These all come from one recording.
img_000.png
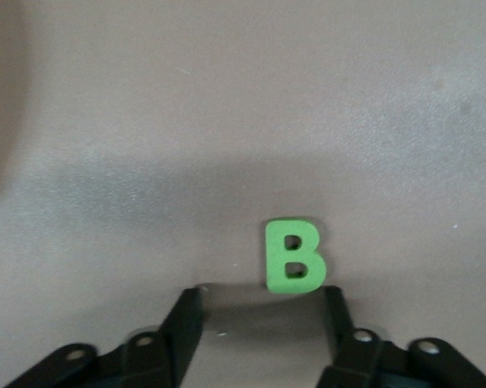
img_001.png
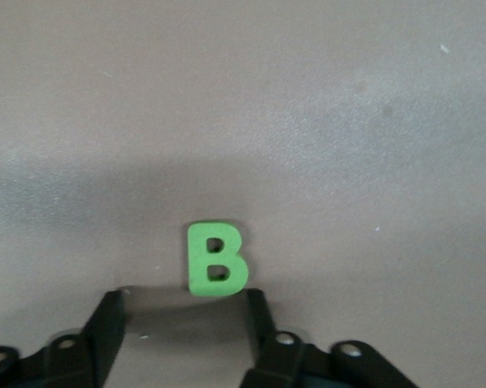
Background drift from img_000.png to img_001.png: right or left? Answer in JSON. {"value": "left"}
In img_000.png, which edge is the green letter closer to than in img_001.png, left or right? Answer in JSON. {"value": "right"}
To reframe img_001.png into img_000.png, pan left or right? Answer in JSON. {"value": "left"}
